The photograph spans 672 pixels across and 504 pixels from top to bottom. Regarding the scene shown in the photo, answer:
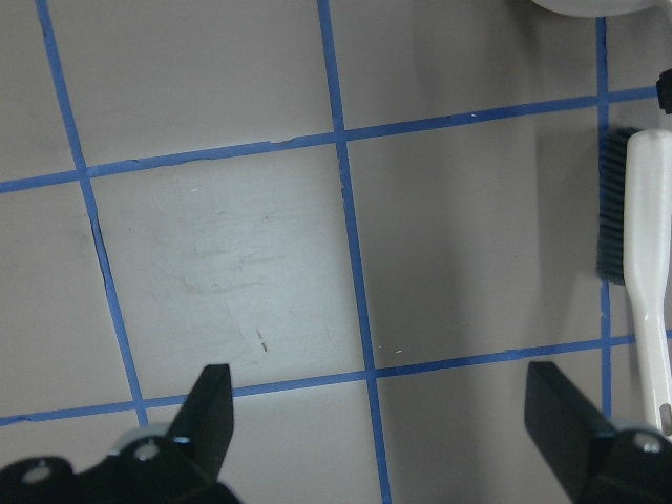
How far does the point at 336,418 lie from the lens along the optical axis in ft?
1.67

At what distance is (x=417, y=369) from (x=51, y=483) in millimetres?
437

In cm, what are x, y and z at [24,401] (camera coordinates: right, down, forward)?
(-32.6, 15.4, 49.9)

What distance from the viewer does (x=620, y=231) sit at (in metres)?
0.47

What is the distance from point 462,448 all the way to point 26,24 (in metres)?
0.58

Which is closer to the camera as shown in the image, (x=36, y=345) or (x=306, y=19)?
(x=306, y=19)

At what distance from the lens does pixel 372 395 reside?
1.653 ft

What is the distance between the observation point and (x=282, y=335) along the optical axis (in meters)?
0.49

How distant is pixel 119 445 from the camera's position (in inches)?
20.12

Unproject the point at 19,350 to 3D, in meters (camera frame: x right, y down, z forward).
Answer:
(-0.323, 0.099, 0.486)

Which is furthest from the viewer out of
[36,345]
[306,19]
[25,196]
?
[36,345]

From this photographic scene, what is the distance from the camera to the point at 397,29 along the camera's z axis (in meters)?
0.43

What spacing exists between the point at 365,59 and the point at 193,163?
7.12 inches

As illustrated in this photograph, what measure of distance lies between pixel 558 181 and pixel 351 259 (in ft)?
0.68

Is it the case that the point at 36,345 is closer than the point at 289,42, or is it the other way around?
the point at 289,42

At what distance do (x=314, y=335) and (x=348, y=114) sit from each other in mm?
214

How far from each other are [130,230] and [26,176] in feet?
0.34

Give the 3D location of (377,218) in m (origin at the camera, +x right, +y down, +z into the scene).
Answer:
(0.031, -0.030, 0.463)

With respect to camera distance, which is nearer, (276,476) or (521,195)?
(521,195)

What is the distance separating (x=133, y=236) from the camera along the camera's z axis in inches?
18.24

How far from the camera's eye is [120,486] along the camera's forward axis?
0.09 meters

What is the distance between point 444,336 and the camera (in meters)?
0.49

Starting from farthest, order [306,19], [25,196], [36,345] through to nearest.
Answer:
[36,345] → [25,196] → [306,19]
